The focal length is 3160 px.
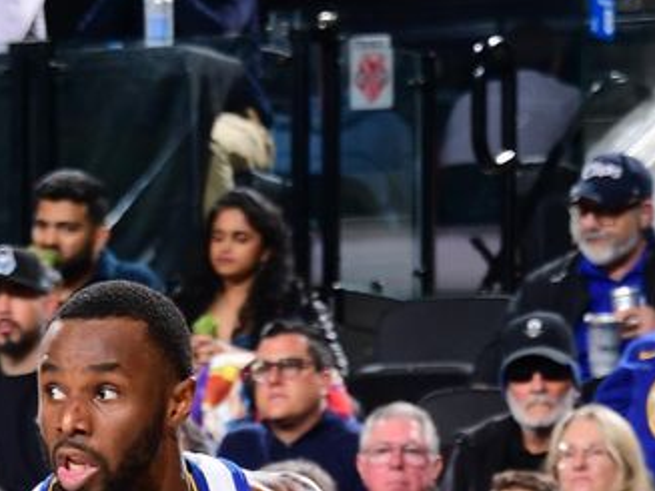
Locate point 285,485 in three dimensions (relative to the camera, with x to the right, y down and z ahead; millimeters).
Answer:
(-75, 429, 5638)

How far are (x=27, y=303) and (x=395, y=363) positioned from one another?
1.87m

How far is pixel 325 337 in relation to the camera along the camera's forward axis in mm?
11617

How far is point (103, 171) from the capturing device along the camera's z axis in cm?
1232

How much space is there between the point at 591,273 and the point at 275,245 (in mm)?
1143

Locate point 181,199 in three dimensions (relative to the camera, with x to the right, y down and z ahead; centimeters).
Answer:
(-56, -18, 1219)

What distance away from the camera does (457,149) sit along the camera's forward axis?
1377 centimetres

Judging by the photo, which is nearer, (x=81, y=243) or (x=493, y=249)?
(x=81, y=243)

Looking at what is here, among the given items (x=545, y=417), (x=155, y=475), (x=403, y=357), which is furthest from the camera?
(x=403, y=357)

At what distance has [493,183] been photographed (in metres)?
13.7

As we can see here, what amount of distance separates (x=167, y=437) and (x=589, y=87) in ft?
27.7

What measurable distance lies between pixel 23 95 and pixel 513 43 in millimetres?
2938

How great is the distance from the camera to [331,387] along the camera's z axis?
416 inches

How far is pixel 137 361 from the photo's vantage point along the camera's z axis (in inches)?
210

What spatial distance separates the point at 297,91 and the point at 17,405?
96.3 inches

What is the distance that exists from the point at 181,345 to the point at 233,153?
6.91m

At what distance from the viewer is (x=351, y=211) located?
12824 mm

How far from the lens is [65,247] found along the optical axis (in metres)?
11.4

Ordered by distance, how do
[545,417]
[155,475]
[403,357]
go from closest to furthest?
1. [155,475]
2. [545,417]
3. [403,357]

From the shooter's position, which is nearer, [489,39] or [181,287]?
[181,287]

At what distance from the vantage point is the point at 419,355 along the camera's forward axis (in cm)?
1227

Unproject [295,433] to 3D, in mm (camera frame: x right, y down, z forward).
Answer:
(-104, 610, 10231)

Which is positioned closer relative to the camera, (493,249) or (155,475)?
(155,475)
